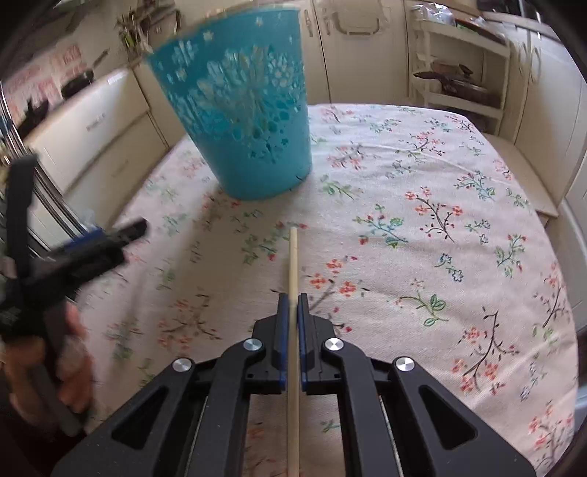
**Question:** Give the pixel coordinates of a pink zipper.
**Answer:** Pink zipper not visible

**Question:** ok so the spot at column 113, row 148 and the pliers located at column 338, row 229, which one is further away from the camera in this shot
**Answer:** Not in this picture

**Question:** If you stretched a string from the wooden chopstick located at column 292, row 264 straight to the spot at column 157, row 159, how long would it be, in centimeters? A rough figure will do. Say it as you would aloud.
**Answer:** One hundred fifty-two centimetres

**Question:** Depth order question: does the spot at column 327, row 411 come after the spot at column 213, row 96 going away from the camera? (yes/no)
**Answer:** No

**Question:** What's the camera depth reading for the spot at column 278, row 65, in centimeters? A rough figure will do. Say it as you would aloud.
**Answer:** Eleven centimetres

